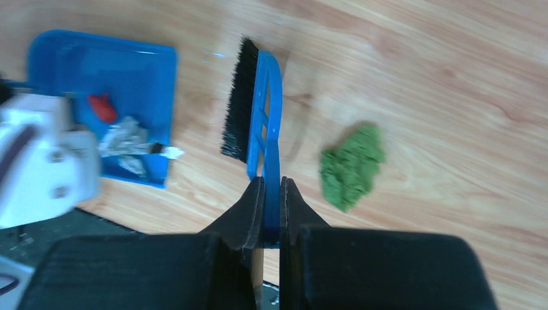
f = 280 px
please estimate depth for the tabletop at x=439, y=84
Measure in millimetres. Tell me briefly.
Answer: Estimated at 208mm.
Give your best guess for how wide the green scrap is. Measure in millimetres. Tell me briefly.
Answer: Close to 61mm.
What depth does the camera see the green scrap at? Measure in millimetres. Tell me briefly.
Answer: 228mm or so.
